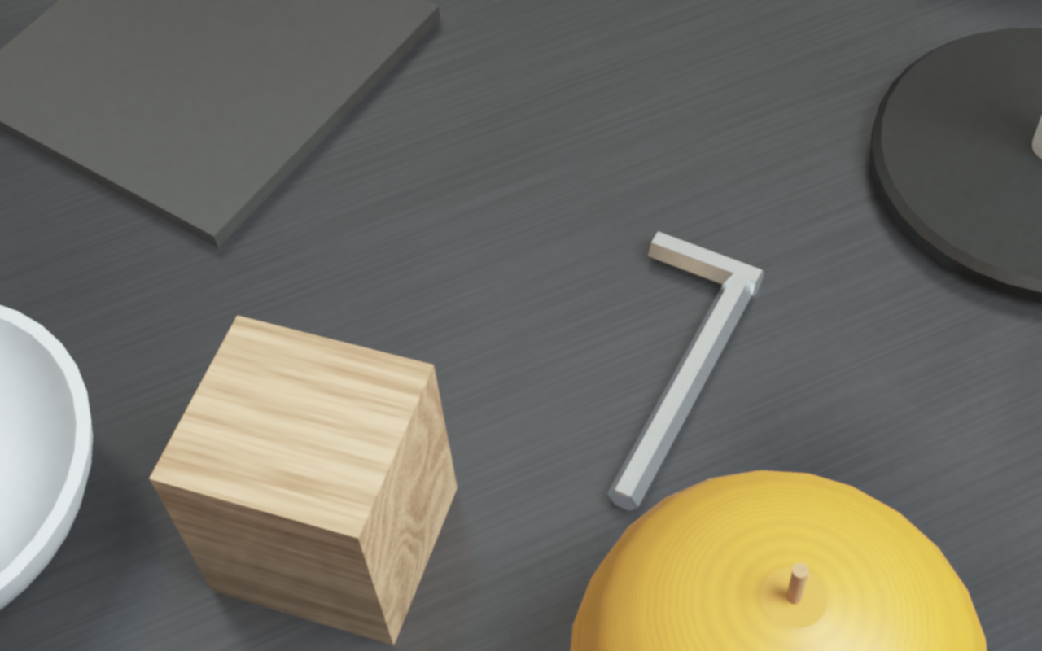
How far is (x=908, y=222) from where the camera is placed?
1.159ft

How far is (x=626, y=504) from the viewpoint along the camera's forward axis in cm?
31.6

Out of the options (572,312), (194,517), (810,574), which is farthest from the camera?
(572,312)

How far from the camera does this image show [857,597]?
23.1 centimetres

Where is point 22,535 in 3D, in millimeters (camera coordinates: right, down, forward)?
(-112, 47, 318)

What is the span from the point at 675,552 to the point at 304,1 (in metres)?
0.235

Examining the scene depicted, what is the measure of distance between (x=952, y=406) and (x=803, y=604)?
0.116 m

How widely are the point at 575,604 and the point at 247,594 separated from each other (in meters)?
0.071

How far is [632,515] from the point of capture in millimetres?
317

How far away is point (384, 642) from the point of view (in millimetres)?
303

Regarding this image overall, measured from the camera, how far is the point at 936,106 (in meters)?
0.372

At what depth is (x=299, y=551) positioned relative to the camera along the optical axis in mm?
276

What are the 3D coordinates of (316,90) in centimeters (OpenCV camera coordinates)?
(-5.7, -6.5, 39.2)

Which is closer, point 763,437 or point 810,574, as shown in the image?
point 810,574

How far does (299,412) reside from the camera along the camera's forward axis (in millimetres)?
278

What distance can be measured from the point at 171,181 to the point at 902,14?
210 mm

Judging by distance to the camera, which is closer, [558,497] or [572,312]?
[558,497]
